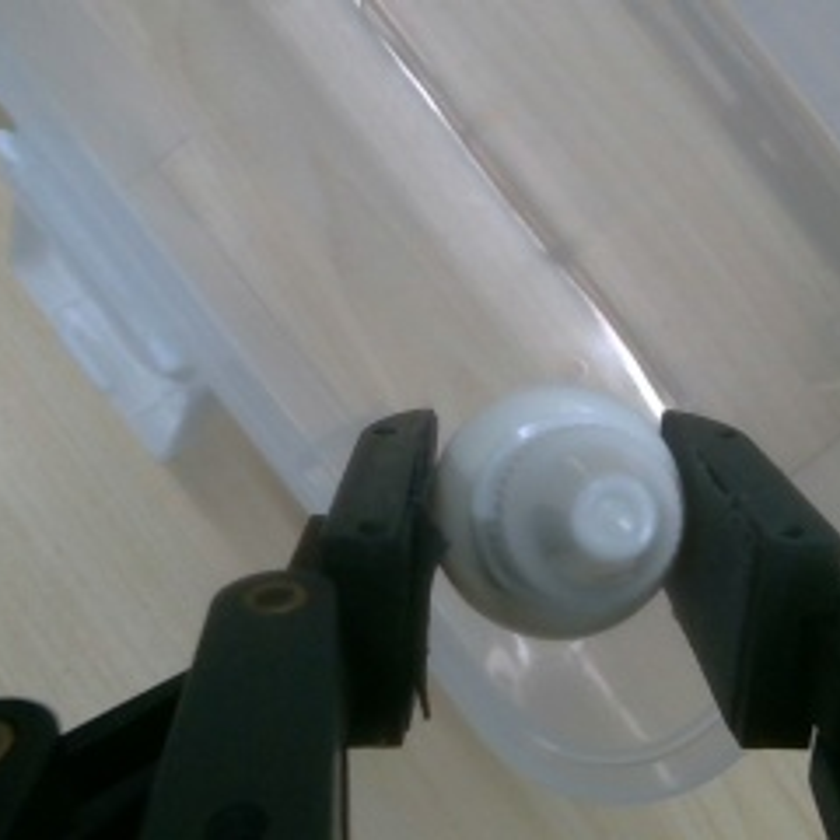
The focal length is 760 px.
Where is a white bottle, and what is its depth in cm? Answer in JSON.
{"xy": [558, 512], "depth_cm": 7.9}
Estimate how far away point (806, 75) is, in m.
0.256
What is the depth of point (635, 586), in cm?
8.1
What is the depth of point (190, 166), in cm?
25.3
